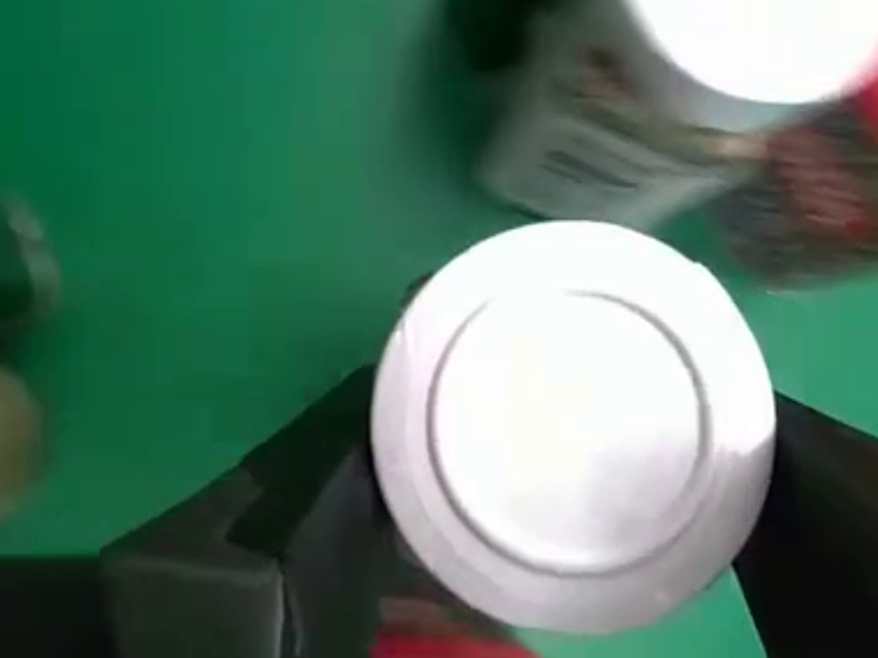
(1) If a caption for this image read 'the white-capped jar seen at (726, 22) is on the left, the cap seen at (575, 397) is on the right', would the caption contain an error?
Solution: Yes
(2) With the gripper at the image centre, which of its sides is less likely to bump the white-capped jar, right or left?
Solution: Left
